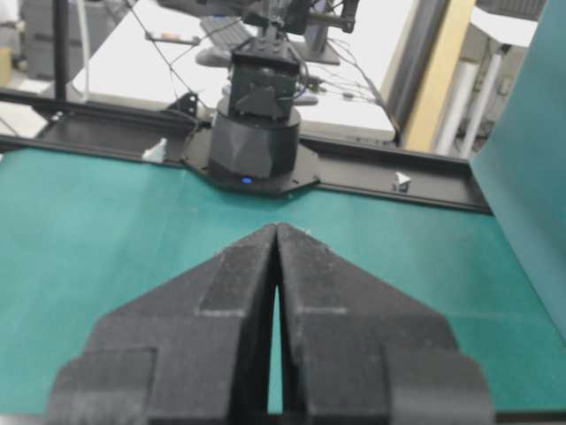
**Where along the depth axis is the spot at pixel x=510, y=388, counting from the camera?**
541 millimetres.

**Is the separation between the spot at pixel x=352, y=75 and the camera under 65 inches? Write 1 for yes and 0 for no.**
1

